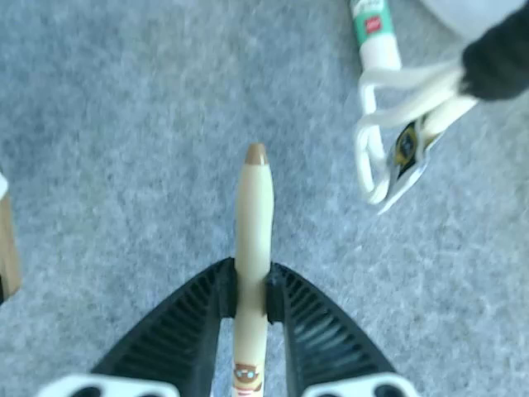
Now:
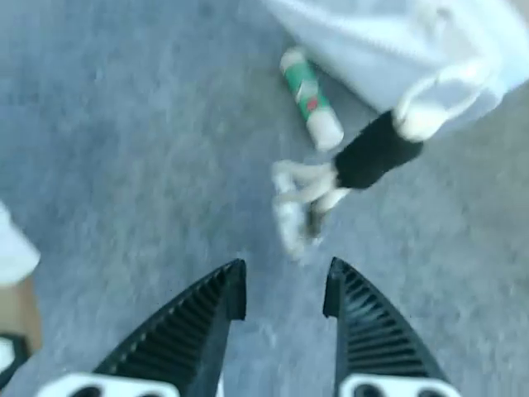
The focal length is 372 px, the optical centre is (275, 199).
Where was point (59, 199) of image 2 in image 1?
[46, 112]
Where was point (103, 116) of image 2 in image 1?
[107, 5]
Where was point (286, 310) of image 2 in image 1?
hidden
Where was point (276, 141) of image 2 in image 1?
[318, 71]
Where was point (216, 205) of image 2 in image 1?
[235, 145]
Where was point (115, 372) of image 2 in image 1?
on the gripper
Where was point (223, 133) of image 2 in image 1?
[255, 50]
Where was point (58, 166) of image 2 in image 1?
[46, 68]
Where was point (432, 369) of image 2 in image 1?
on the gripper
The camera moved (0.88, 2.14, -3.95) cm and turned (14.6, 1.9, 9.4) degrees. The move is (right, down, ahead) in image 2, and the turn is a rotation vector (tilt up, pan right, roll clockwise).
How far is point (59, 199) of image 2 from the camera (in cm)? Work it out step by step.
In image 1: (46, 112)
Lens distortion: small
Corrected for the turn = (46, 112) rotated by (-14.6, -1.9, -9.4) degrees = (28, 247)
Shift in y = 247 - 199 = 48 px
Pixels from centre = 247 - 199 = 48 px
Depth = (focal length * move down - pixels from centre * move ahead) / shift = (372 * 2.14 - 48 * (-3.95)) / 48 = (796.08 - (-189.6)) / 48 = 985.68 / 48 = 20.5 cm
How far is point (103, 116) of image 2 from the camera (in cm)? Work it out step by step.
In image 1: (107, 5)
Lens distortion: small
Corrected for the turn = (107, 5) rotated by (-14.6, -1.9, -9.4) degrees = (86, 139)
Shift in y = 139 - 116 = 23 px
Pixels from centre = 139 - 199 = -60 px
Depth = (focal length * move down - pixels from centre * move ahead) / shift = (372 * 2.14 - (-60) * (-3.95)) / 23 = (796.08 - 237) / 23 = 559.08 / 23 = 24.3 cm
